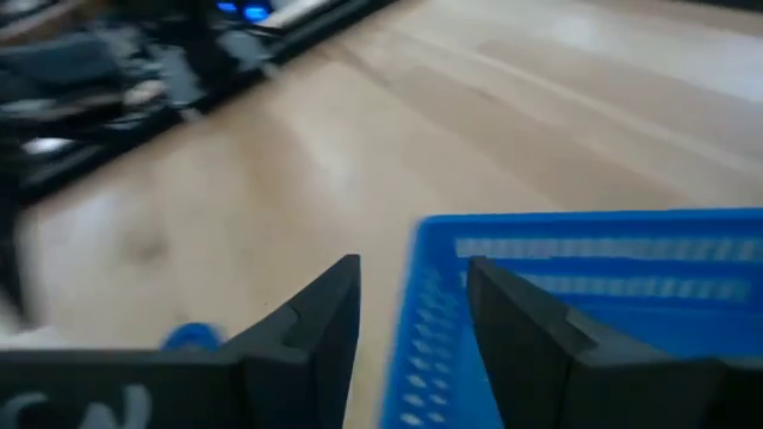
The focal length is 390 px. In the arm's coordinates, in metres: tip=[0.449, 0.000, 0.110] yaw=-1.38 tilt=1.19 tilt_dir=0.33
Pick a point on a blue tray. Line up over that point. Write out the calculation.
Blue tray: pixel (658, 269)
Where the gripper would land: (471, 402)
Gap right in the picture ≈ 0.091 m
Gap up in the picture ≈ 0.037 m
Picture right, in the arm's axes = (cos(yaw), sin(yaw)) = (cos(-1.38), sin(-1.38)) = (0.190, -0.982)
Picture up, in the arm's axes = (-sin(yaw), cos(yaw)) = (0.982, 0.190)
Move = gap right × picture right + gap up × picture up = 0.091 × (0.190, -0.982) + 0.037 × (0.982, 0.190) = (0.054, -0.082) m
New position = tip + move = (0.449, 0.000) + (0.054, -0.082) = (0.503, -0.082) m
Distance to move = √(0.054² + (-0.082)²) = 0.098 m
Already lined up (within 0.02 m)? 0.098 ≥ 0.02, so no
